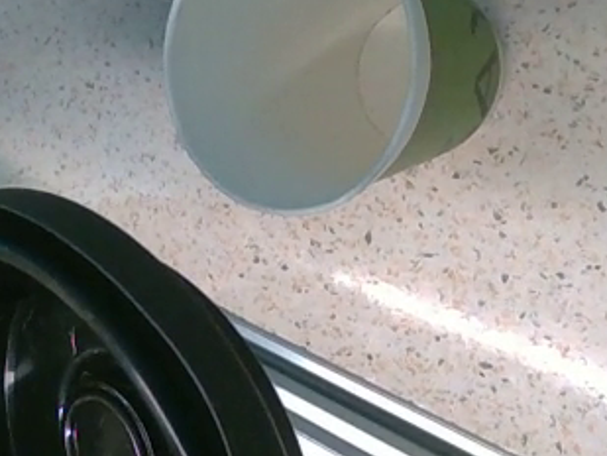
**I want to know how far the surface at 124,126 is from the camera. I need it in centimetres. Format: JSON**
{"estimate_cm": 41.2}

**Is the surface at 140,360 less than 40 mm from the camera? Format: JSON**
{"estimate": false}

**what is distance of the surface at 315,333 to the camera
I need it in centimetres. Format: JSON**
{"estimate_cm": 36.2}

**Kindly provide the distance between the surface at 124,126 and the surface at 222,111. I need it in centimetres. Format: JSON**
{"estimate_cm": 16.9}

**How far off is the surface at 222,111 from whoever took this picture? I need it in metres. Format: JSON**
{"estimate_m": 0.258}

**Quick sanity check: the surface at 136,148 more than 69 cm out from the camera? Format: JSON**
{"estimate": false}

